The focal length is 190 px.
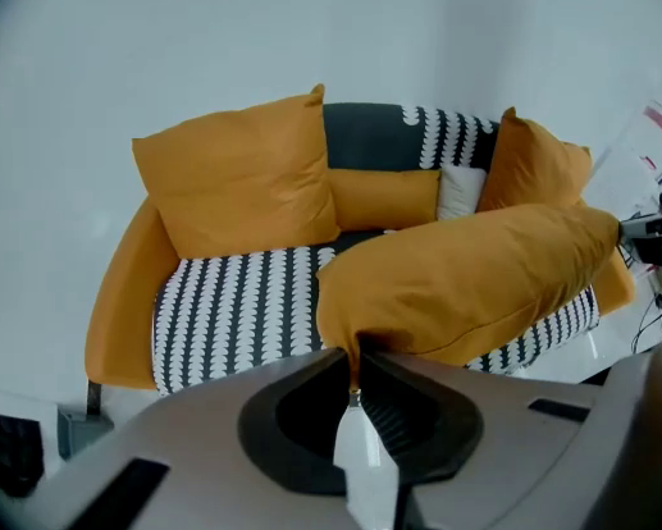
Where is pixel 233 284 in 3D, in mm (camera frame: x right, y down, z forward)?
(-259, 54, 494)

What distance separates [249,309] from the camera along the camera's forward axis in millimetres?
457

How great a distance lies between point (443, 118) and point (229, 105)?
1.968 ft

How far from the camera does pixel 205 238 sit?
0.481m

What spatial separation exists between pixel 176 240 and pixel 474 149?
37.20 inches

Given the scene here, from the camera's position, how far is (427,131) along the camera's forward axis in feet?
1.409

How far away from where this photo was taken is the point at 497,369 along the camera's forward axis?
35.1 cm

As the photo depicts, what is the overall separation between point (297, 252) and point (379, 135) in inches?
15.52

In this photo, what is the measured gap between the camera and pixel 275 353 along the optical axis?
1.326 ft

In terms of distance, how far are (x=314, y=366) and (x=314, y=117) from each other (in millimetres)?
423

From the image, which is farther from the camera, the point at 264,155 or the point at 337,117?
the point at 337,117

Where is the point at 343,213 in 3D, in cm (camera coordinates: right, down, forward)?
(3.4, -14.1, 51.1)

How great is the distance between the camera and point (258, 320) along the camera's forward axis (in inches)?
17.40

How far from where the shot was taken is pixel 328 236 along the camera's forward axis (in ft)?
1.703

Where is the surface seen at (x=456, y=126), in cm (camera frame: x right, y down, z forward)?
(35.8, -40.4, 41.1)

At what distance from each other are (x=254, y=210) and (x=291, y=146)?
169 millimetres

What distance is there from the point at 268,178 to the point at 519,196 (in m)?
0.681

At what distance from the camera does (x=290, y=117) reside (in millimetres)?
316

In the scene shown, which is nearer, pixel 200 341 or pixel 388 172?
pixel 200 341

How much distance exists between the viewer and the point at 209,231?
0.465m

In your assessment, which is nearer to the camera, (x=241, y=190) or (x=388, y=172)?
(x=241, y=190)
